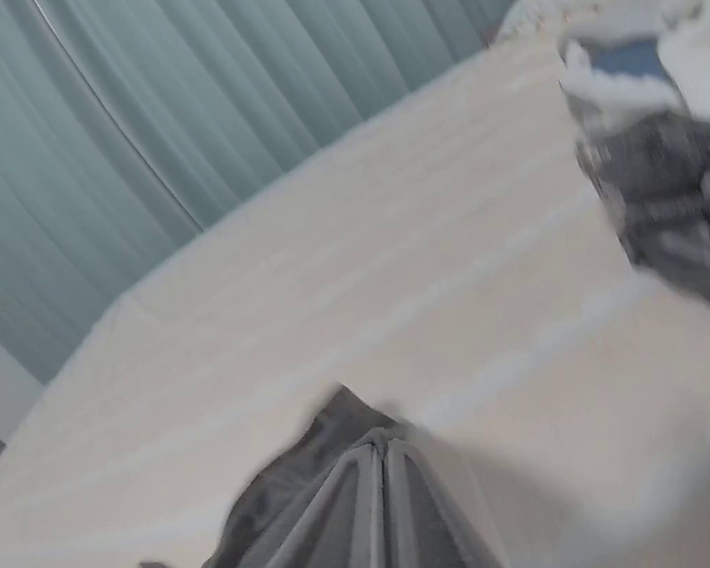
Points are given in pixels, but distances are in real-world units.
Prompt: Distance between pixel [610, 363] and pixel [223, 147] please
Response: ~141.1 centimeters

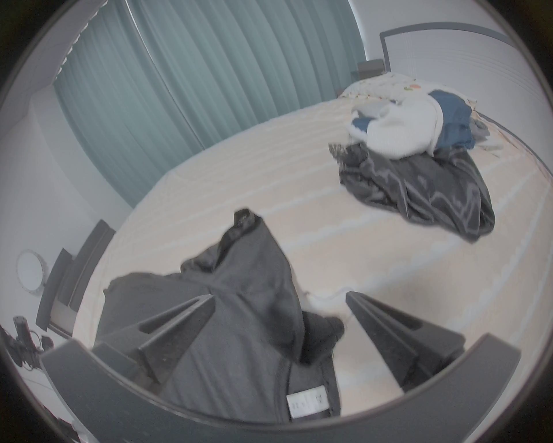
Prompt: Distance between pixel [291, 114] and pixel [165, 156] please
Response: ~141.1 centimeters

